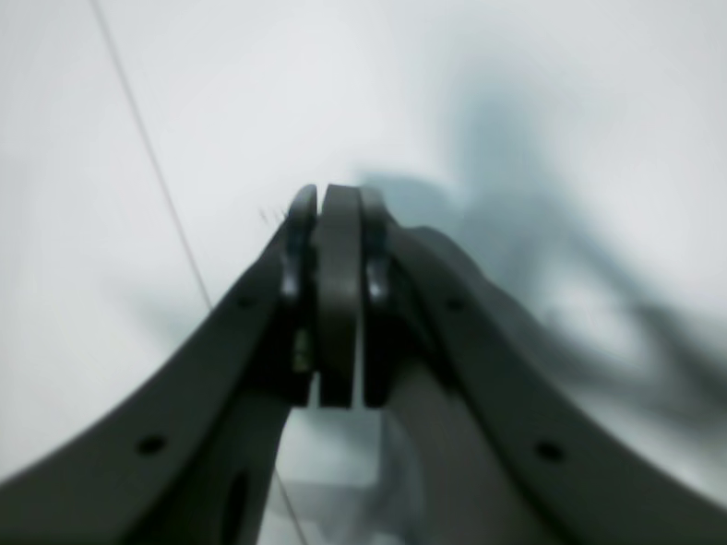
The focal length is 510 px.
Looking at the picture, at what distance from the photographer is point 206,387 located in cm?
6.7

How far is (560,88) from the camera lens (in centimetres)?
14.0

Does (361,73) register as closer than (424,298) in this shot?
No

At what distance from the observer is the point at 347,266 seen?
8.9cm

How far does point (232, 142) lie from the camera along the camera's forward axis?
163 mm

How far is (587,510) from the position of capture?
0.051 m

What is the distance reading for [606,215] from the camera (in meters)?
0.142

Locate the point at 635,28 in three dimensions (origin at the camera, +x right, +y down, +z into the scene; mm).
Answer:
(71, -64, 134)

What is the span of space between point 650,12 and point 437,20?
2.17 inches

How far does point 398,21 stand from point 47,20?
0.125 metres

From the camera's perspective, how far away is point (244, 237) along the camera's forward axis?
0.166m

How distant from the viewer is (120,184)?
0.174 metres

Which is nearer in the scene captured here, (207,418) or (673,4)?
(207,418)

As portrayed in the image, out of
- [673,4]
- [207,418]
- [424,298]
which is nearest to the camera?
[207,418]

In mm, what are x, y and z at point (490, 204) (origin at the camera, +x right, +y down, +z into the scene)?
(37, -20, 148)

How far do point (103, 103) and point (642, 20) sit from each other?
0.168m

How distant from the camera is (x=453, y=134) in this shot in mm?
148

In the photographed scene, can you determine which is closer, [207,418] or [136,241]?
[207,418]

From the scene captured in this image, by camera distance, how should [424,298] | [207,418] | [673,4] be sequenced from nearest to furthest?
[207,418], [424,298], [673,4]

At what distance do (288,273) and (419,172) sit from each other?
0.075 metres

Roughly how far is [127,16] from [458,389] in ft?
0.546

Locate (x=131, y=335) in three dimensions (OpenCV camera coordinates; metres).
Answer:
(-0.085, 0.023, 0.182)
